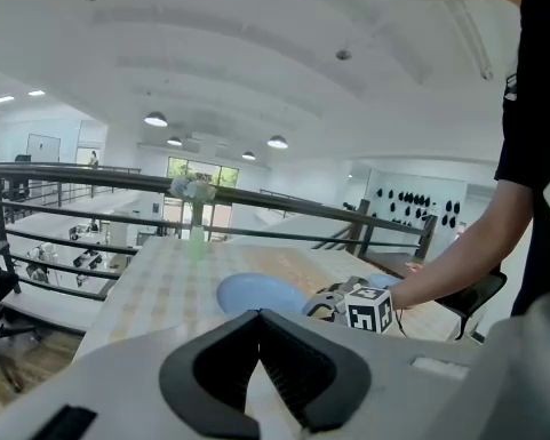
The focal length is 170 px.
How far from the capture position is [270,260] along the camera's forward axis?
75.8 centimetres

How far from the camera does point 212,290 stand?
1.448ft

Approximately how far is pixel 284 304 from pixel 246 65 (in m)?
3.925

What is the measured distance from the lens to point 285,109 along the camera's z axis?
405.5 cm

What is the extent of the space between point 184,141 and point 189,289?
19.123 feet

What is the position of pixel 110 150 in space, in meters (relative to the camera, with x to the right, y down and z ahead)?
(-4.624, -2.032, 3.501)

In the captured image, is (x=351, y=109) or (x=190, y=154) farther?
(x=190, y=154)

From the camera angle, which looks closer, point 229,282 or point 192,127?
point 229,282

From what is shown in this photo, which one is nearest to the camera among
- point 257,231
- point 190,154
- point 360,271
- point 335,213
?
point 360,271

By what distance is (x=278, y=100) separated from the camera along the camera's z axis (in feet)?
12.038

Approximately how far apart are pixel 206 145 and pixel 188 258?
5.576 m

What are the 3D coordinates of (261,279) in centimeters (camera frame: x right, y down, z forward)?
(-4.1, 18.7, 52.3)

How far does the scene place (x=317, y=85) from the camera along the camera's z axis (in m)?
3.028

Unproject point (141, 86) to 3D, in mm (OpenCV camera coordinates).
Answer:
(-3052, -3184, 2770)

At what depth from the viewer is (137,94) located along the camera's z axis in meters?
2.993

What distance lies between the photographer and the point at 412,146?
2.421 m

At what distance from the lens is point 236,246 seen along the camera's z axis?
2.695ft

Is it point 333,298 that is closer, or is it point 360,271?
point 333,298

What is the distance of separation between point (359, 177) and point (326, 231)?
108.13 inches

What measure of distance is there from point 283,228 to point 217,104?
3.752m

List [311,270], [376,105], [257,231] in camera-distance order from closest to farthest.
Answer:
[311,270]
[257,231]
[376,105]

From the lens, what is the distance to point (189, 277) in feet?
1.548

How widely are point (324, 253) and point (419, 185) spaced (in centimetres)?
421.3
